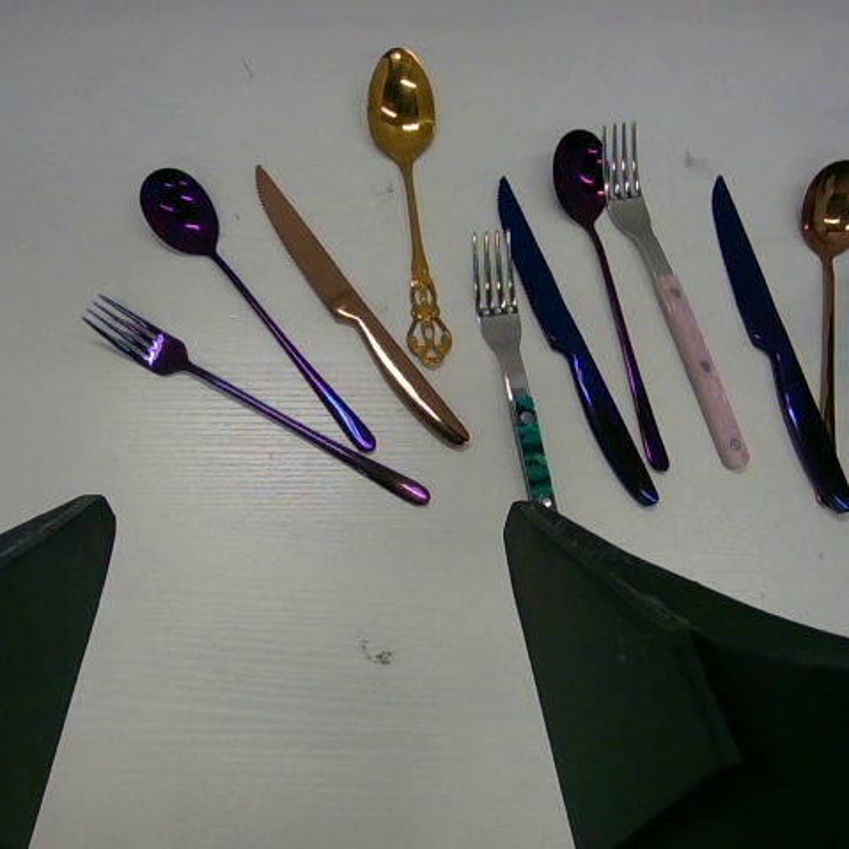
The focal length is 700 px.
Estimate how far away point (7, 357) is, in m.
0.397
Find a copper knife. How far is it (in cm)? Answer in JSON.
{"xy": [323, 273], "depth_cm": 40.6}
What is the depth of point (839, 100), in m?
0.439
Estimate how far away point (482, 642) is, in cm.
34.7
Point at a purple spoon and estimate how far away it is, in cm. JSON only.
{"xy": [181, 215], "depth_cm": 39.9}
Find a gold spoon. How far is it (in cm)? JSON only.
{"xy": [401, 100], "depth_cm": 41.6}
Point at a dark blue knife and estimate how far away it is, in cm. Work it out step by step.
Pixel: (539, 282)
Edge pixels: (498, 201), (646, 506)
Apparent span = sqrt((646 - 498)^2 + (506 - 201)^2) = 339 px
True span ≈ 19.8 cm
Distance = focal length * true span / apparent span = 700 * 19.8 / 339 = 40.9 cm
